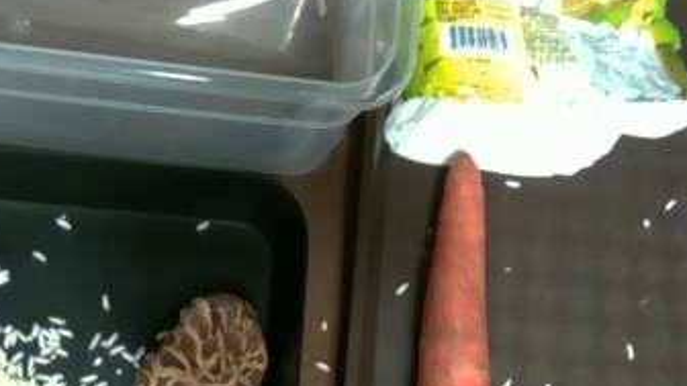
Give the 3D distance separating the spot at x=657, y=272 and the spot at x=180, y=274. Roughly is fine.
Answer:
216mm
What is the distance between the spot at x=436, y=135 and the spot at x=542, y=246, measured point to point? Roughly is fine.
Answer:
70mm
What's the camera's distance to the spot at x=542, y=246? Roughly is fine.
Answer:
311mm
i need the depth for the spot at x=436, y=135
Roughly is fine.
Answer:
305mm
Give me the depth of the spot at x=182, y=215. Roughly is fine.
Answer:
282mm
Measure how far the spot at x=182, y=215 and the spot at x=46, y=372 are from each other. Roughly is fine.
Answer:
86mm
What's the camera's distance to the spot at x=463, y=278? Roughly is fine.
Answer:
278mm
